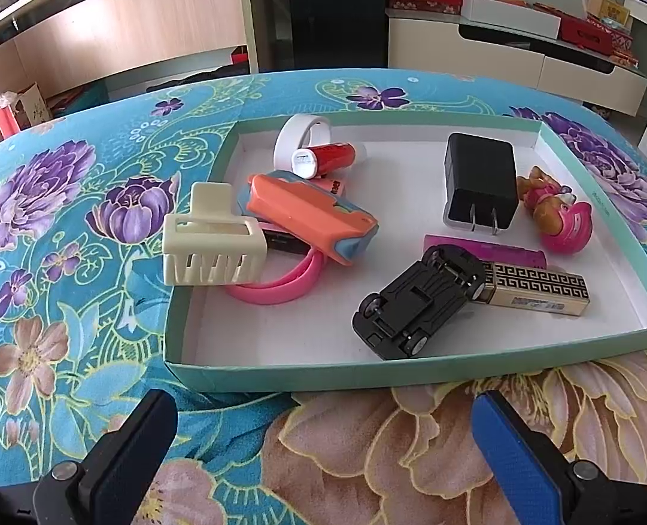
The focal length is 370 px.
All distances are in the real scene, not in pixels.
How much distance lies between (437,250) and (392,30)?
123.9cm

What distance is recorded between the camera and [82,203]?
28.8cm

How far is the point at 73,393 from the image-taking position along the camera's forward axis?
166 mm

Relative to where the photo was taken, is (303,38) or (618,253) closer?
(618,253)

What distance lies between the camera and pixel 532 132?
0.297m

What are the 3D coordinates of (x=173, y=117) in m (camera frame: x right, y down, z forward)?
(-0.169, -0.167, 0.369)

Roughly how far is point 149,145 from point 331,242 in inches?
10.40

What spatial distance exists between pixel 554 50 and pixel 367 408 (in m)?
1.604

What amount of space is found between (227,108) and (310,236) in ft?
0.845

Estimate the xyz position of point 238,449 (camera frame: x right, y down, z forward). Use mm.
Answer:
(-39, 85, 149)

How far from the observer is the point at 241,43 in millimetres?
1259

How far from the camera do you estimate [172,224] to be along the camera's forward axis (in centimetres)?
16.9

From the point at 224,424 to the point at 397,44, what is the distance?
1.346 metres

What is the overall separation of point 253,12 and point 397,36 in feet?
1.783

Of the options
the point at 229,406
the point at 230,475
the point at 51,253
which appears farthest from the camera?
the point at 51,253

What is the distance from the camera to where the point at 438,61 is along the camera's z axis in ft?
3.865

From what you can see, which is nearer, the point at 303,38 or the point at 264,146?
the point at 264,146

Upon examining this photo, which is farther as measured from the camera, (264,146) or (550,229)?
(264,146)

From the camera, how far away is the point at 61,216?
278 millimetres

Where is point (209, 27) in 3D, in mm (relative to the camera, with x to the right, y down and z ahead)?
(-441, -936, 1184)

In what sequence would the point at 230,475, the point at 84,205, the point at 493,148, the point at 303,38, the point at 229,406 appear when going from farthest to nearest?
the point at 303,38 > the point at 84,205 > the point at 493,148 > the point at 229,406 > the point at 230,475

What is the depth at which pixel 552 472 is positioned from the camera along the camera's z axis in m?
0.061

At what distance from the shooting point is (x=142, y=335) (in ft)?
0.630
